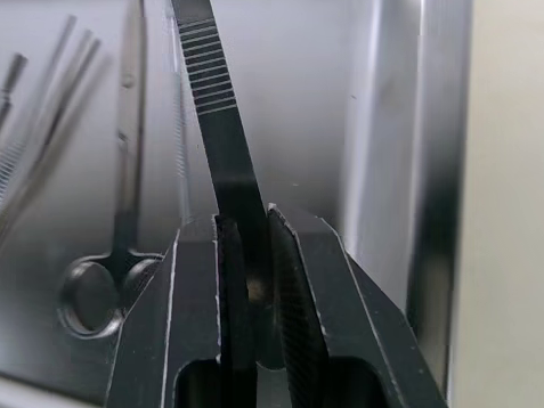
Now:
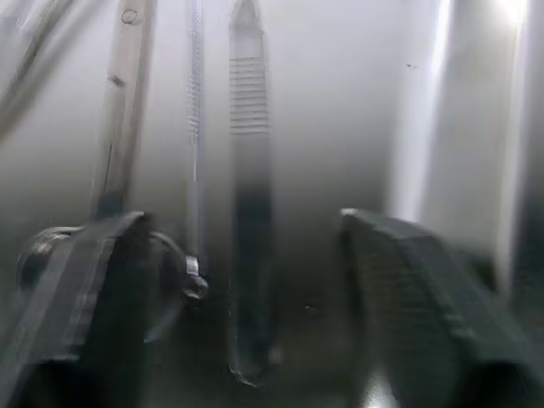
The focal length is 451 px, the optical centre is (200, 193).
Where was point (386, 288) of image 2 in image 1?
on the gripper
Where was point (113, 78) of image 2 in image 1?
[118, 132]
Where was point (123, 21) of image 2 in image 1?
[123, 84]
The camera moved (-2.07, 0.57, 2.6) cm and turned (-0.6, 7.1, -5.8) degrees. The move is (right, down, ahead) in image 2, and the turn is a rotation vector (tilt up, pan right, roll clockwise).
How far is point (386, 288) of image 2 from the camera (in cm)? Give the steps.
In image 1: it moves with the camera, so can't triangulate
Estimated depth ≈ 7.8 cm
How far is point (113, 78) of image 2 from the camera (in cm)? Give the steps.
In image 1: (118, 132)
Lens distortion: small
Without the rotation = (118, 132) rotated by (0.6, -7.1, 5.8) degrees = (66, 114)
Disparity in x = 66 − 113 = -47 px
Pixels from centre = 66 − 200 = -134 px
Depth = (focal length × move right − pixels from centre × move ahead) / disparity = (451 × (-2.07) − (-134) × 2.6) / (-47) = (-933.57 − (-348.4)) / (-47) = -585.17 / (-47) = 12.5 cm
